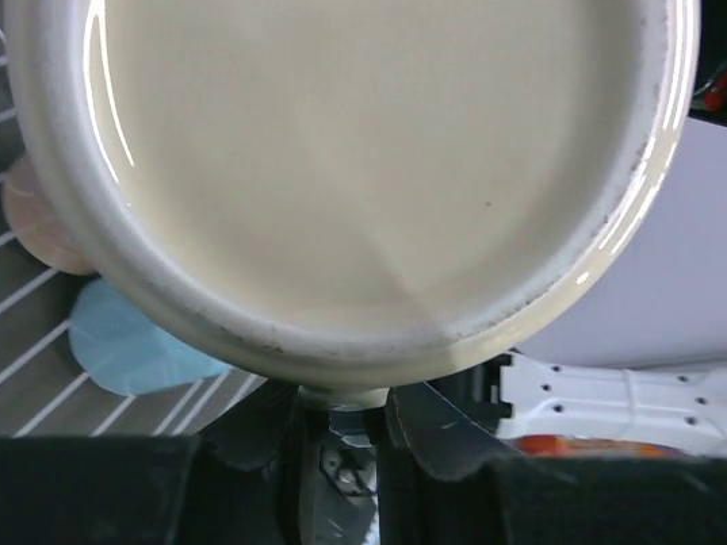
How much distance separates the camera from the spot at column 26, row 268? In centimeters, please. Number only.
31.7
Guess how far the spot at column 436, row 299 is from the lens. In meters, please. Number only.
0.070
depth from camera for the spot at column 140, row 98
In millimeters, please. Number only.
71
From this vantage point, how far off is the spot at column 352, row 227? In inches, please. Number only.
2.8
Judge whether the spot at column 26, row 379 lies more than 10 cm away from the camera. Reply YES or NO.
YES
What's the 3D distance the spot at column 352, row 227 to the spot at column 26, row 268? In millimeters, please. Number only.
321
